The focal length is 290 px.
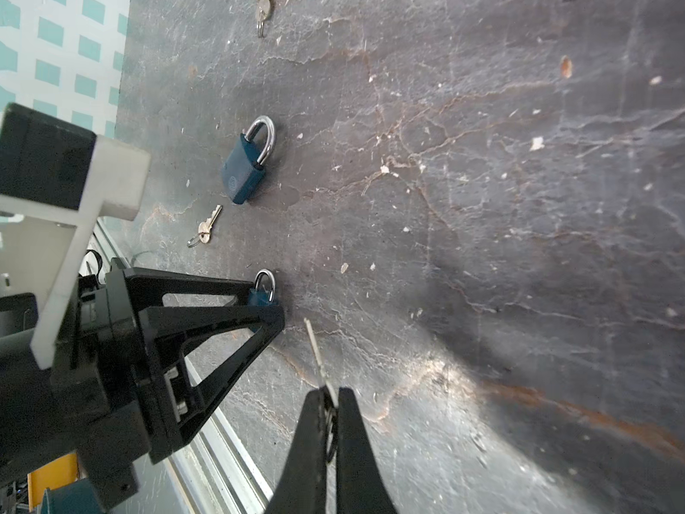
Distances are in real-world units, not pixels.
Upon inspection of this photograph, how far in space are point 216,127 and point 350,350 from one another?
0.224m

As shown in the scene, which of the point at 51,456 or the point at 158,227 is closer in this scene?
the point at 51,456

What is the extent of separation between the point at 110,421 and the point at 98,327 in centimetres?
3.7

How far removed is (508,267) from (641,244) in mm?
36

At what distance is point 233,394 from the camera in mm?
237

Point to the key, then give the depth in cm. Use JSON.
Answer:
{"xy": [315, 350], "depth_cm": 17.2}

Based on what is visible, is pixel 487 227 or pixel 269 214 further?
pixel 269 214

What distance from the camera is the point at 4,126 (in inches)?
3.70

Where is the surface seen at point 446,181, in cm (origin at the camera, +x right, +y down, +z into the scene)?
(4.6, -3.2, 13.0)

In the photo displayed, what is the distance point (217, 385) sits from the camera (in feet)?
0.525

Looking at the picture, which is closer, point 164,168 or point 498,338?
point 498,338

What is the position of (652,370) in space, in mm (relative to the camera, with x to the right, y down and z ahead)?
(93, 32, 92)

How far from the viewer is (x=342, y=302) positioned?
0.167m

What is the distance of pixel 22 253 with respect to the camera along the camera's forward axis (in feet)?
0.365

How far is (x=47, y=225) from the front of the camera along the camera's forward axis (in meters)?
0.112

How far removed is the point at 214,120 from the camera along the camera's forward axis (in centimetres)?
26.2

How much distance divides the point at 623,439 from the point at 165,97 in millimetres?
459

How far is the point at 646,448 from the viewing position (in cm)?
9.3
